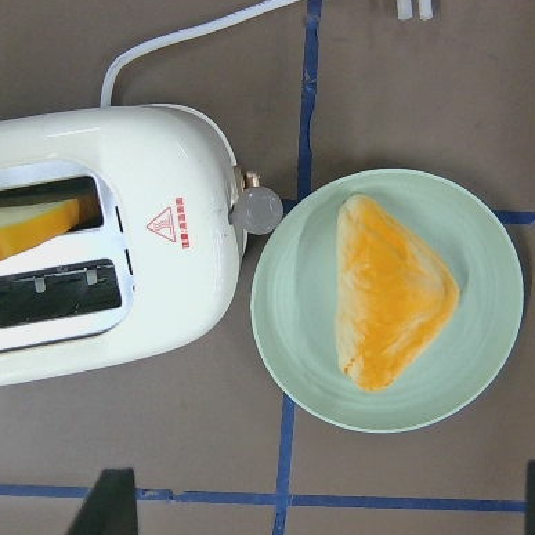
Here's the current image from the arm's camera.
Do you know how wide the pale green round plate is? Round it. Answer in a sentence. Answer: The pale green round plate is roughly 8 in across.
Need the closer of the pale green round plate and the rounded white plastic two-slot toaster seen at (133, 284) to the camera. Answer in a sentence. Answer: Looking at the pale green round plate and the rounded white plastic two-slot toaster seen at (133, 284), the camera sits closer to the rounded white plastic two-slot toaster.
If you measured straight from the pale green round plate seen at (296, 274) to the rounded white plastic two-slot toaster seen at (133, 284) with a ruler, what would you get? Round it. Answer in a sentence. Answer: As the crow flies, the pale green round plate seen at (296, 274) to the rounded white plastic two-slot toaster seen at (133, 284) is 7 in.
